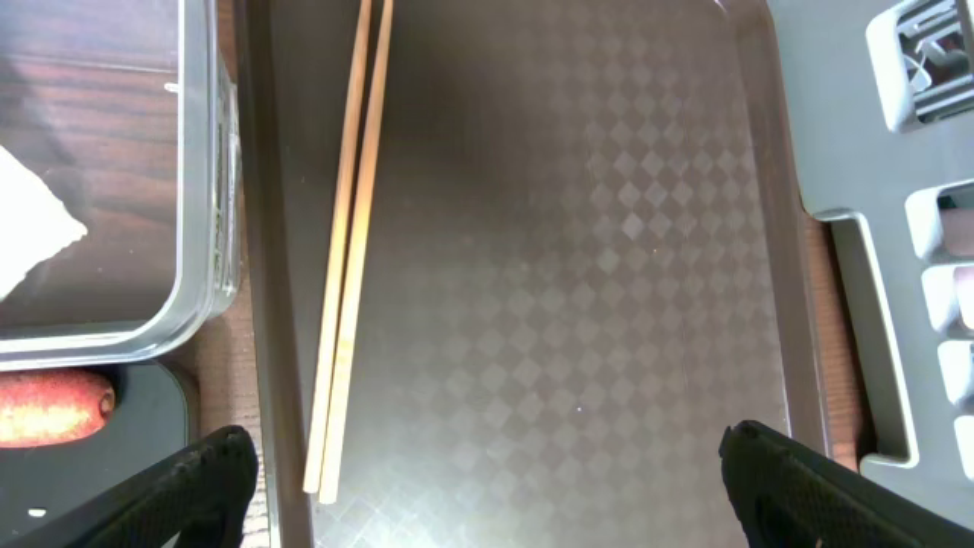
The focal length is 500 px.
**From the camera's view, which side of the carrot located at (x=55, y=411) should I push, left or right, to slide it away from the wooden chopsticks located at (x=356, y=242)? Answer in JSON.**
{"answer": "right"}

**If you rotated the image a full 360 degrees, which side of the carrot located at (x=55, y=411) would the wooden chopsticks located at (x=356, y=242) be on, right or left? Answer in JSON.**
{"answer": "right"}

